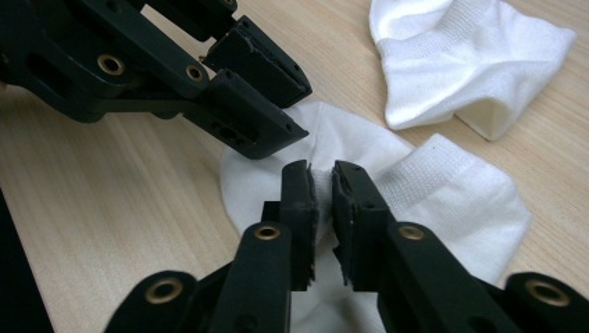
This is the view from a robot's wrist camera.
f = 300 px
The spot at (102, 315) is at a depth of 10.0 centimeters.
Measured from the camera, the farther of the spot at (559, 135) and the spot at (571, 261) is the spot at (559, 135).
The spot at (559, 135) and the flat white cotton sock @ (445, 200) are 8.2 centimeters apart.
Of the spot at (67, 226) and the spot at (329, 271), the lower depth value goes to the spot at (329, 271).
